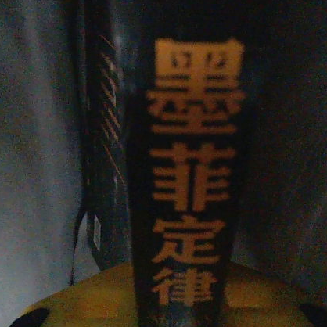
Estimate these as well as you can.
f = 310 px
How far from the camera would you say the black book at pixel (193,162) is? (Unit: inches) It's about 1.8 in away.
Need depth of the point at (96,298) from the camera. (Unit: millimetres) I'd say 70 mm.
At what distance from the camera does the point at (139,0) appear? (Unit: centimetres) Close to 3.7 cm.
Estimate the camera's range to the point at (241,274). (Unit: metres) The camera is 0.076 m from the point at (241,274).
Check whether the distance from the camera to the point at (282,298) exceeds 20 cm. No.
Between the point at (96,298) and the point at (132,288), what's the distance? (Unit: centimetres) Around 0.8 cm.
